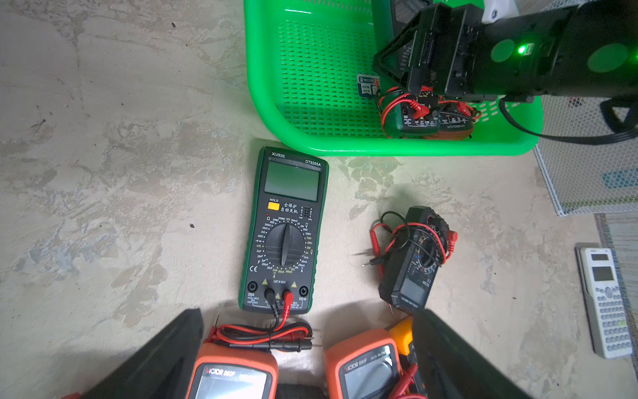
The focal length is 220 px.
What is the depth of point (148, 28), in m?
0.262
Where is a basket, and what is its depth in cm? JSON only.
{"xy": [311, 47], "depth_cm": 31.6}
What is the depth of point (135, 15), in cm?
26.0
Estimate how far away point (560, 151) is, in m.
0.397
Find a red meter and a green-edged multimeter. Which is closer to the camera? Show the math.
Red meter: at (362, 360), depth ≈ 22.5 cm
Green-edged multimeter: at (291, 180), depth ≈ 25.7 cm
Depths: 22.5 < 25.7
Answer: red meter
